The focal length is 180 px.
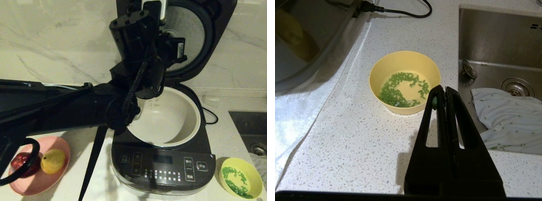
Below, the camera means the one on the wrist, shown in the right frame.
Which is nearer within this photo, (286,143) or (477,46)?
(286,143)

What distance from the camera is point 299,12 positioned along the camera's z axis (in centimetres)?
22.5

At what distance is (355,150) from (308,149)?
71 mm

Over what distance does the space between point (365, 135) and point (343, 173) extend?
61mm

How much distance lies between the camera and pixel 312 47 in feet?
0.821

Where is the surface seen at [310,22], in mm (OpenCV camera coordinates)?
(-123, -99, 242)

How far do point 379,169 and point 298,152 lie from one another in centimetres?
12.5

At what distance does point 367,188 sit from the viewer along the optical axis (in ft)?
0.842

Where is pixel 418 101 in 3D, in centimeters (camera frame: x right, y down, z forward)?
(1.8, 0.2, 31.3)

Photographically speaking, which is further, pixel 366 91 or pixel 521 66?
pixel 521 66

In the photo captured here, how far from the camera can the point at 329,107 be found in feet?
1.063

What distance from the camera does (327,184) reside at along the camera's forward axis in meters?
0.262

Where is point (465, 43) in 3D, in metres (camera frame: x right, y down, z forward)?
(0.176, -0.173, 0.539)

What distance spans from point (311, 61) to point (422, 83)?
0.170m

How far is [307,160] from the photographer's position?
11.11 inches

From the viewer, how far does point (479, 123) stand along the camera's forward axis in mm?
496

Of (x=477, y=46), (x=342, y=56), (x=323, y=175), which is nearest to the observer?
(x=323, y=175)

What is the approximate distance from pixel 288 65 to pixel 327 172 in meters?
0.151

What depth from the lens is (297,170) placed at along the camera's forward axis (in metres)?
0.275

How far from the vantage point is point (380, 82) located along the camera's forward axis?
1.037ft

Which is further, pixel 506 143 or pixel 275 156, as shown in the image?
pixel 506 143

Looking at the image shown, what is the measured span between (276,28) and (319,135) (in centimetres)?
15.9

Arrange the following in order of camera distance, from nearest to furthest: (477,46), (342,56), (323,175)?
(323,175), (342,56), (477,46)
